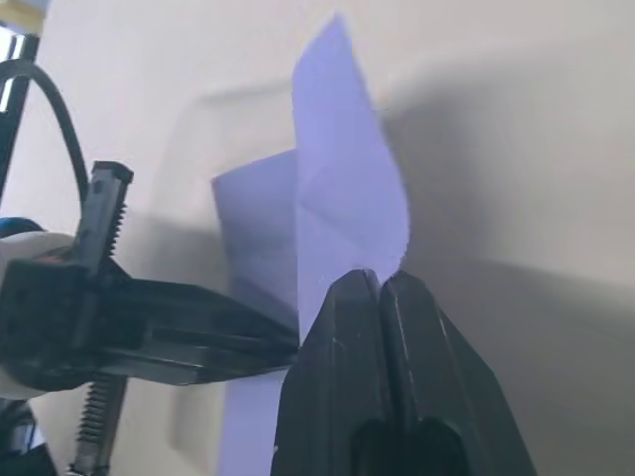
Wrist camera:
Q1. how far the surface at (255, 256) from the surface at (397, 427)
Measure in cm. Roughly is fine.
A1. 12 cm.

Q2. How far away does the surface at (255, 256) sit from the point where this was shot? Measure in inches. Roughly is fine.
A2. 7 in.

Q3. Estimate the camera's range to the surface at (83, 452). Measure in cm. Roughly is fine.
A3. 16 cm.

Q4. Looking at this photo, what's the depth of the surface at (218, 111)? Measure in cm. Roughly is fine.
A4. 23 cm.

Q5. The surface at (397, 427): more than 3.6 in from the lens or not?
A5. No.

